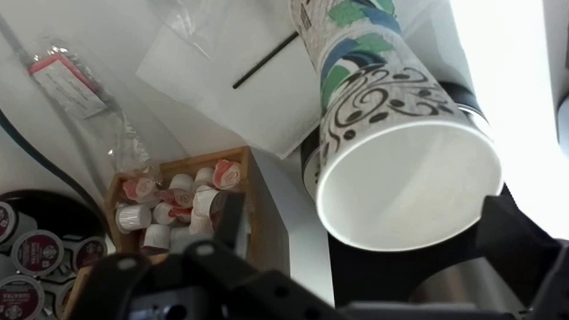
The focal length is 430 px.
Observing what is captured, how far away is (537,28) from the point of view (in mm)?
398

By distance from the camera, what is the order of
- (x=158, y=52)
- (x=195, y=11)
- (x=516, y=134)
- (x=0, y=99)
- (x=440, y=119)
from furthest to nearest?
(x=516, y=134) → (x=0, y=99) → (x=158, y=52) → (x=195, y=11) → (x=440, y=119)

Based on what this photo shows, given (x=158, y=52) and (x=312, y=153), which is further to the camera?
(x=312, y=153)

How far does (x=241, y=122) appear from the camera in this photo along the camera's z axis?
0.468 metres

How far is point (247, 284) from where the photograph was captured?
0.307ft

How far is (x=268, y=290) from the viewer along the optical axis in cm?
9.2

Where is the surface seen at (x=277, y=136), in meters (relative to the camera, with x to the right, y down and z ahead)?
(-0.008, -0.026, 0.483)

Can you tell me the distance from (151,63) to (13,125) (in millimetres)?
182

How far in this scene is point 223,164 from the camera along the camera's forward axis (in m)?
0.493

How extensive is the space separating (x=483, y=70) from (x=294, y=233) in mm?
321

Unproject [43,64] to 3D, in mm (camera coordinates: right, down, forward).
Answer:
(-231, -91, 414)

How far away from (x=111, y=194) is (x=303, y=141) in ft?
0.757

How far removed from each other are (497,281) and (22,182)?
0.526 meters

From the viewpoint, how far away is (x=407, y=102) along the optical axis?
195 millimetres

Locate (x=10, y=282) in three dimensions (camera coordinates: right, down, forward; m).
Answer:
(-0.281, 0.125, 0.440)

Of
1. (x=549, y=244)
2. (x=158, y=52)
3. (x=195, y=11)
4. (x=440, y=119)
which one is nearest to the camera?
(x=549, y=244)

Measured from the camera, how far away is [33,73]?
42.3 centimetres

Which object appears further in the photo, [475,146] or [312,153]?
[312,153]

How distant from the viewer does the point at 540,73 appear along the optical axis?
1.412 ft

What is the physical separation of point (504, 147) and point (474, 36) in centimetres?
15.9

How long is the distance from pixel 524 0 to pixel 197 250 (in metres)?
0.387

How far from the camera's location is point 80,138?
19.05 inches

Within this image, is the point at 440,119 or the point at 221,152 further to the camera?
the point at 221,152
